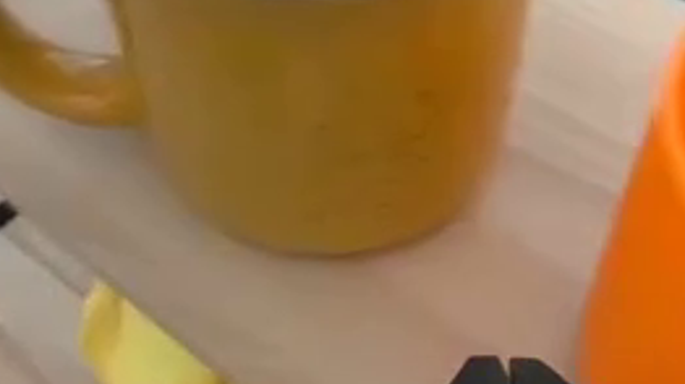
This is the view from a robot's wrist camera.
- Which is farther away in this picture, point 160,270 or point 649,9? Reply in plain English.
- Farther: point 649,9
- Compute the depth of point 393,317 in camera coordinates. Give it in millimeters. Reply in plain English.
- Roughly 217 millimetres from the viewpoint.
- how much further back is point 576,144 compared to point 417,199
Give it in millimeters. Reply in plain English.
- By about 38 millimetres.
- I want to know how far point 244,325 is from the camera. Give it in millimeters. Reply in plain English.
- It's roughly 217 millimetres from the lens.
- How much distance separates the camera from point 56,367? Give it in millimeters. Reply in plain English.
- The depth is 376 millimetres.
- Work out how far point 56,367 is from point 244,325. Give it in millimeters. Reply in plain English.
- Around 190 millimetres, point to point.
